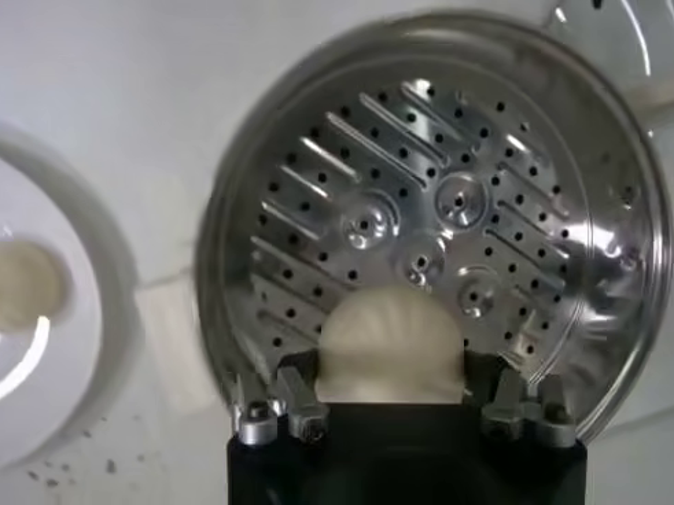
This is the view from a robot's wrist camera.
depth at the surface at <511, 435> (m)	0.141
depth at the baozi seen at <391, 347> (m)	0.216
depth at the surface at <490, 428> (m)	0.144
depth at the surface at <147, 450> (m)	0.472
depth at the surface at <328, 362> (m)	0.222
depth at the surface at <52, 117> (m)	0.414
